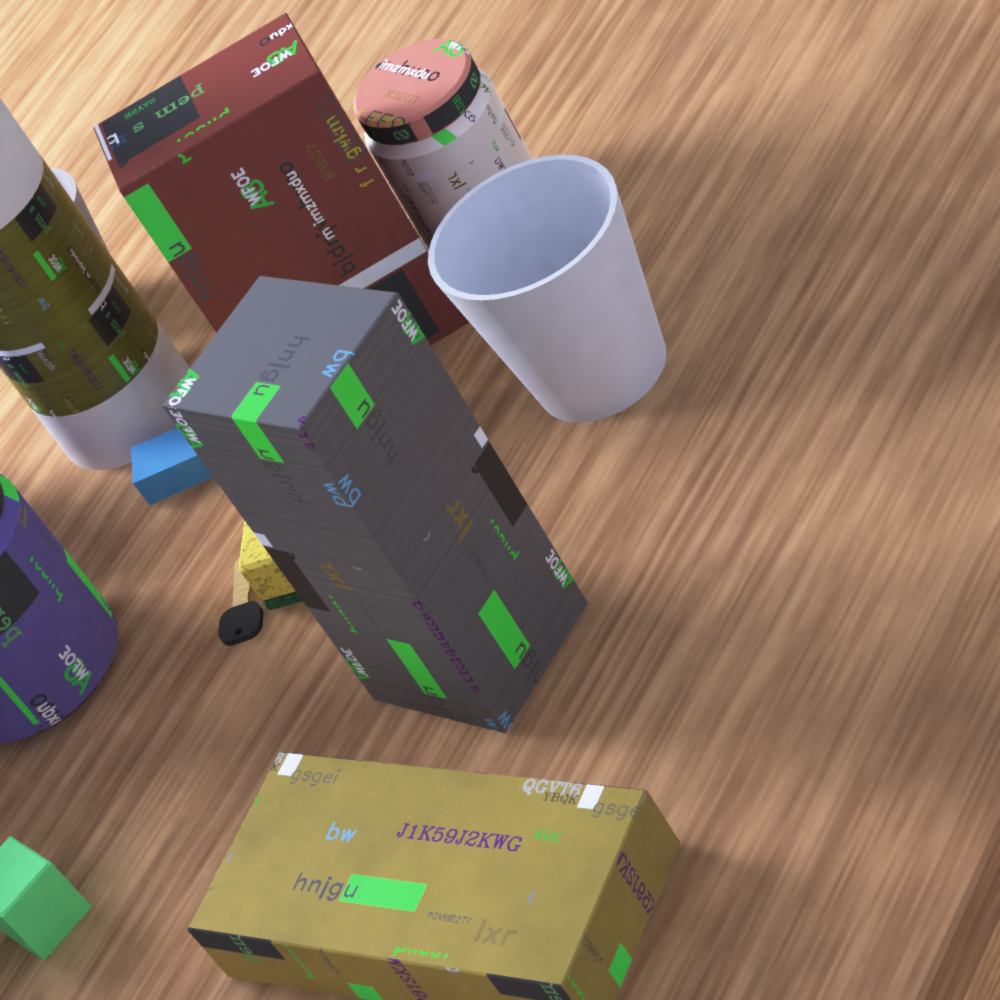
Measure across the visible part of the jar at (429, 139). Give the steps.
True size ≈ 6.6 cm
Opposite edges: (381, 168), (500, 98)
Size in pixels = √((500 − 381)² + (168 − 98)²) = 138 px
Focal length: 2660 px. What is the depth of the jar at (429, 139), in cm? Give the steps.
Depth = focal length × true size / size in pixels = 2660 × 6.6 / 138 = 127.2 cm
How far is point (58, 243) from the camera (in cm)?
124.2
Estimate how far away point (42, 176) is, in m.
1.236
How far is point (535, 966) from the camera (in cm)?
95.1
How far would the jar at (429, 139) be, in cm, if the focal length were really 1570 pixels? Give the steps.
Depth = focal length × true size / size in pixels = 1570 × 6.6 / 138 = 75.1 cm
